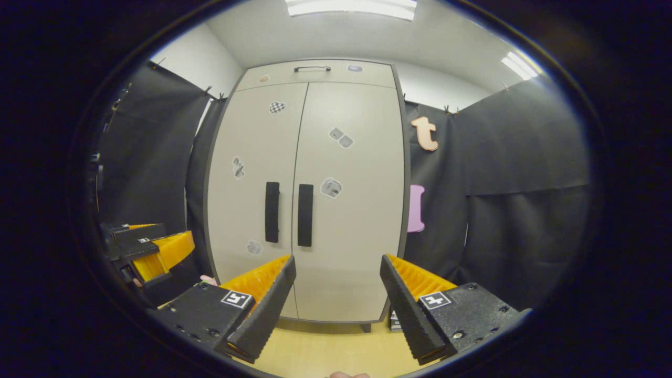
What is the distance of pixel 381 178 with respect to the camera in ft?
1.216

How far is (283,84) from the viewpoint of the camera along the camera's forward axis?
38.0 cm

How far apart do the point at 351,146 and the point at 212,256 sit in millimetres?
511

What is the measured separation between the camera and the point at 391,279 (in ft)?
0.356

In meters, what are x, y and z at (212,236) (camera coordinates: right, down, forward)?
(-0.342, 0.135, 0.355)

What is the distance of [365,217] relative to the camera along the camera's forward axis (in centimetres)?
36.8

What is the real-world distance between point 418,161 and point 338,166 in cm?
77.6

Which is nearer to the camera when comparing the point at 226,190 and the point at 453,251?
the point at 226,190

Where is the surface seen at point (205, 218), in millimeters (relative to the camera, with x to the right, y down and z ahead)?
(-358, 79, 352)

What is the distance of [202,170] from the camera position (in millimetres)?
804

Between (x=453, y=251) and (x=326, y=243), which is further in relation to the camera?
(x=453, y=251)

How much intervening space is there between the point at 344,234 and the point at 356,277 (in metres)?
0.133

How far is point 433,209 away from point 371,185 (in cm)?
76.5

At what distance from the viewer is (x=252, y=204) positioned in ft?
1.190

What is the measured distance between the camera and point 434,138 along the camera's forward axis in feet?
3.120

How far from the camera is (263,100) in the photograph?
14.76 inches

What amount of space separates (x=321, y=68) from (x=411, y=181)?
82.3 centimetres

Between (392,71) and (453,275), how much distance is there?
1.429m

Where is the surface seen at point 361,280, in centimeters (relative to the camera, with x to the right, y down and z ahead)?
(6.0, 24.5, 36.3)

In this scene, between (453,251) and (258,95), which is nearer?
(258,95)

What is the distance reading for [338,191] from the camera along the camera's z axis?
1.216ft
